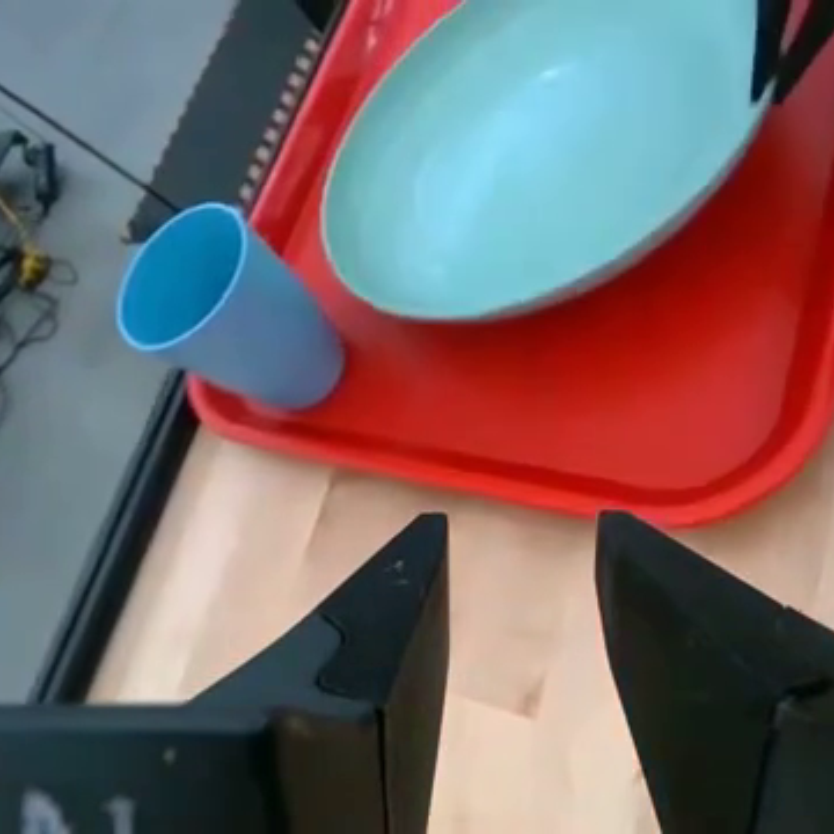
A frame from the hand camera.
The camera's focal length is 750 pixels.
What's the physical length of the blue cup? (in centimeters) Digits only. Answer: 11.4
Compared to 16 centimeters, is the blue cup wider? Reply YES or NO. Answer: NO
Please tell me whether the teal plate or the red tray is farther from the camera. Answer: teal plate
